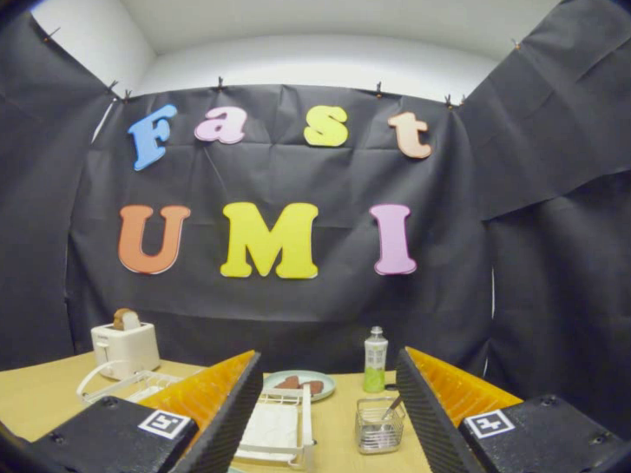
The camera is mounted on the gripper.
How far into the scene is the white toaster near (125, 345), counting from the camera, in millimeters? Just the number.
532
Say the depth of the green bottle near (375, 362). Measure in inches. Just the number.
24.6
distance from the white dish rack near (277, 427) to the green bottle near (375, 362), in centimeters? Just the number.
31.9
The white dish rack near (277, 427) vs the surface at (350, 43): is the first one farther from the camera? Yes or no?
No
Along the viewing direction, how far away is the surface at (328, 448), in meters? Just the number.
0.345
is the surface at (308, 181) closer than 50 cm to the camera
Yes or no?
No
